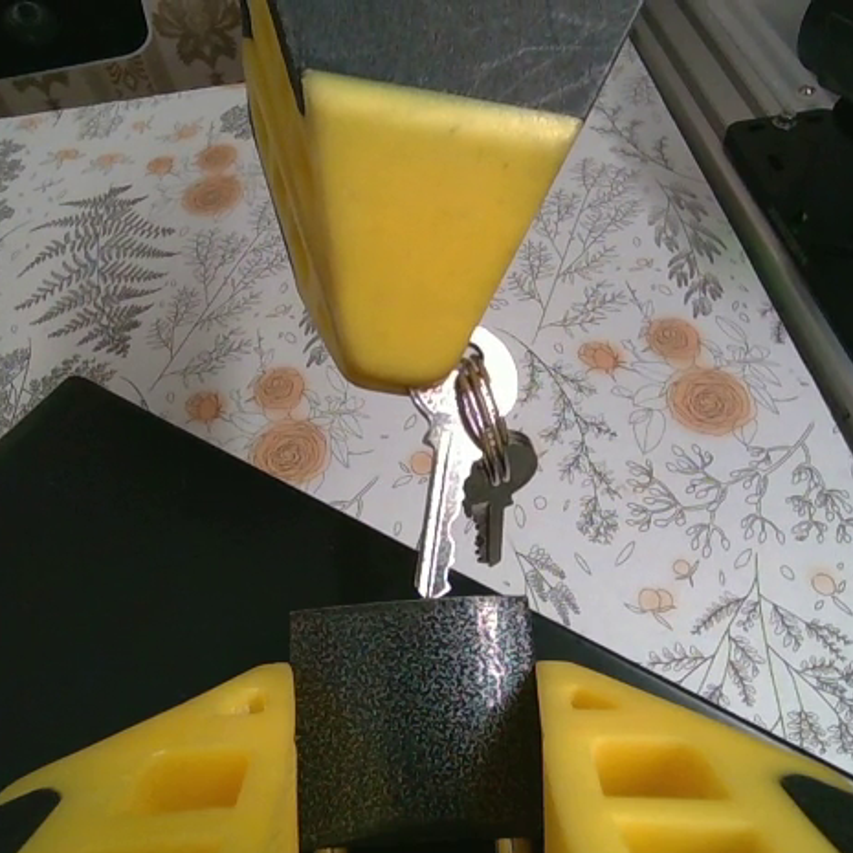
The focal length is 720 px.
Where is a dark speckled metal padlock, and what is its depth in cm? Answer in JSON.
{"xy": [417, 692], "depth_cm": 8.5}
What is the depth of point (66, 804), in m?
0.06
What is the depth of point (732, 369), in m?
0.35
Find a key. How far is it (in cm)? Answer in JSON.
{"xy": [485, 503], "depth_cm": 11.3}
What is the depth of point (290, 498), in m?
0.13
